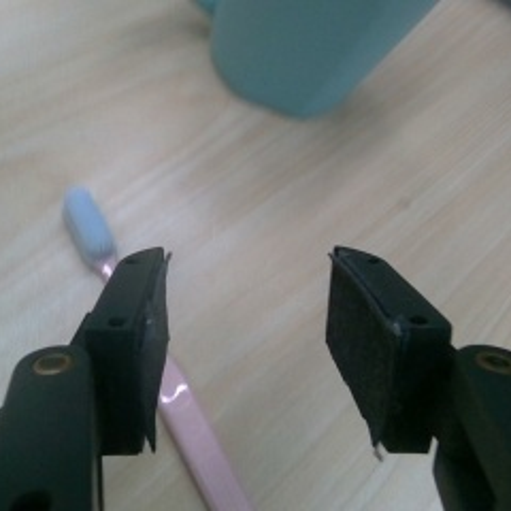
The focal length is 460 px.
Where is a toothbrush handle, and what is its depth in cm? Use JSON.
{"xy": [203, 452], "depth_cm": 15.5}
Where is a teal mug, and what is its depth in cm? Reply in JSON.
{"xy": [297, 47], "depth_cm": 17.0}
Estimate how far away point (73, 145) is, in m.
0.182
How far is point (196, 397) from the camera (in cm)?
16.1
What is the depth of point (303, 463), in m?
0.162
